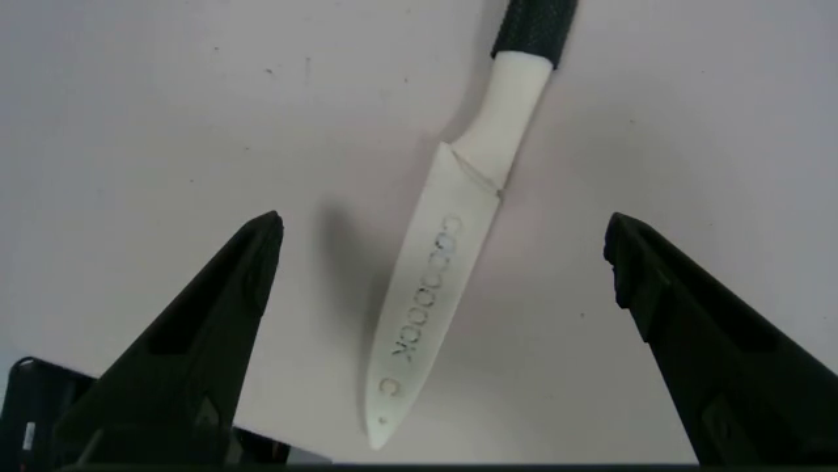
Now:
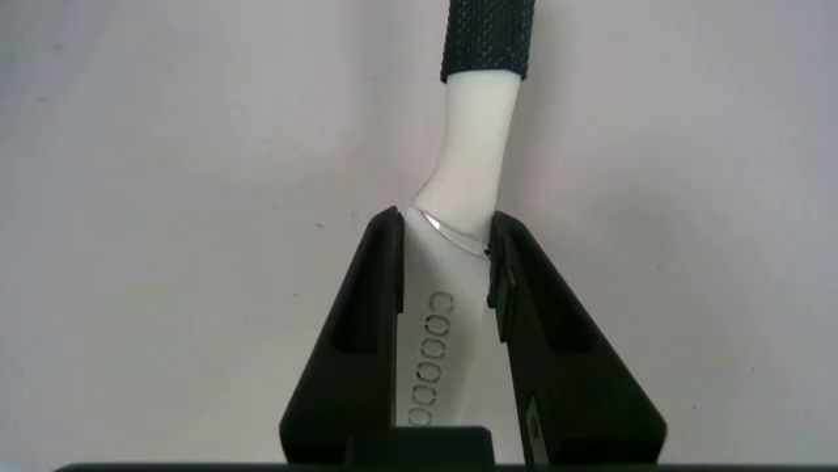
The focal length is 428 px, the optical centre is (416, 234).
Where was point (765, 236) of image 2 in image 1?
[729, 68]
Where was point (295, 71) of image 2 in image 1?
out of view
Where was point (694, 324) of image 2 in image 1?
[649, 165]
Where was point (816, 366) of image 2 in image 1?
[761, 206]
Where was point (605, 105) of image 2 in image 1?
out of view
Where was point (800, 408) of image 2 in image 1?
[741, 248]
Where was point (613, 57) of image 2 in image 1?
out of view
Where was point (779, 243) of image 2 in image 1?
[742, 76]
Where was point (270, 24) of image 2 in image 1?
out of view
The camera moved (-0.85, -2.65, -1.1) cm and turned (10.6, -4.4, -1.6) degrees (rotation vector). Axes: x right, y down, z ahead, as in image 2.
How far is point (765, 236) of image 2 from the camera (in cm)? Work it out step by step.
Match in image 1: (729, 68)
Lens distortion: small
Without the rotation = (729, 68) rotated by (-10.6, 4.4, 1.6) degrees = (768, 156)
Shift in y = 156 - 236 = -80 px
Pixels from centre = 156 - 234 = -78 px
Depth = (focal length · move down - pixels from centre · move ahead) / shift = (428 · (-2.65) - (-78) · (-1.1)) / (-80) = (-1134.2 - 85.8) / (-80) = -1220 / (-80) = 15.2 cm
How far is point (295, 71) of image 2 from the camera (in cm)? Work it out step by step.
Match in image 1: out of view, so can't triangulate
Depth by eye ≈ 15.3 cm
